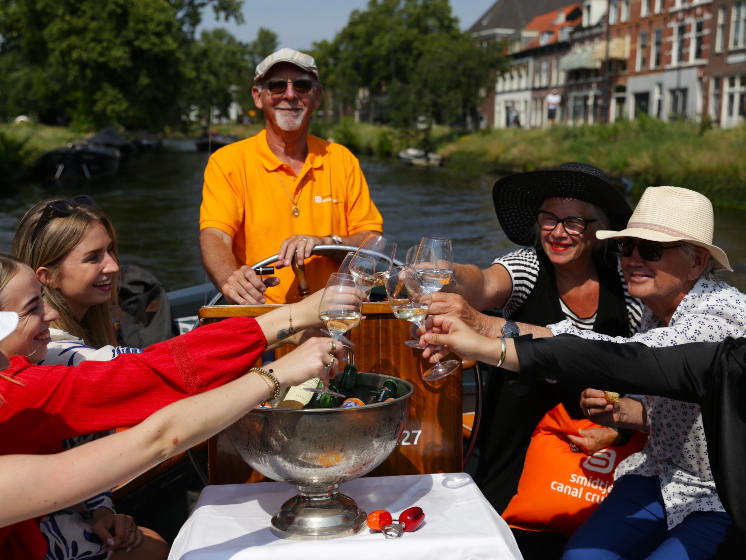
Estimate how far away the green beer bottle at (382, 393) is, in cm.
160.2
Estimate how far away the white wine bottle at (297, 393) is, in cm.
156.1
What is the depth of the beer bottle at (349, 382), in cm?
167.7
